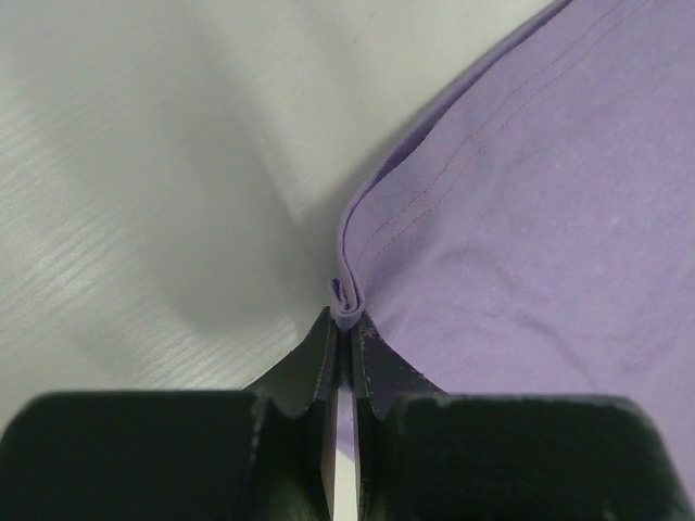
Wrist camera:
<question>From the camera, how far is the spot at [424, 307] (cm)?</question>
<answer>15.8 cm</answer>
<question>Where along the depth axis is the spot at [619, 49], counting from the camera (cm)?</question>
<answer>15.5 cm</answer>
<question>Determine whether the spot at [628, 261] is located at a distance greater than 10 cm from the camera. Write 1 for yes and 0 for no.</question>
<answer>1</answer>
